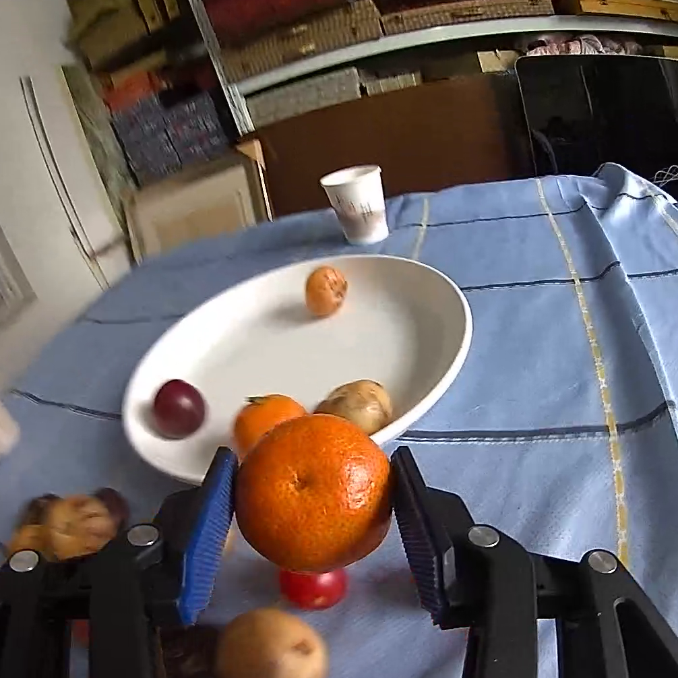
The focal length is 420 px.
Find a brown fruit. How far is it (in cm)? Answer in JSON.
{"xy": [357, 402], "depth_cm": 20.8}
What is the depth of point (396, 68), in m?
1.10
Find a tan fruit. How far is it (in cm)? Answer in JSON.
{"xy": [269, 658], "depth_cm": 11.9}
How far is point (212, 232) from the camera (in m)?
1.43
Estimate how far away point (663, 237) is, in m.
0.29
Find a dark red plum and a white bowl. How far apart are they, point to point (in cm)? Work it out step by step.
Dark red plum: at (178, 409), depth ~ 26.3 cm
White bowl: at (455, 311), depth ~ 26.9 cm
Offset in the image plane ~ 19.6 cm
Depth offset = 26.9 - 26.3 = 0.6 cm
Distance = sqrt(offset in the image plane**2 + depth offset**2) = sqrt(19.6**2 + 0.6**2) = 19.6 cm
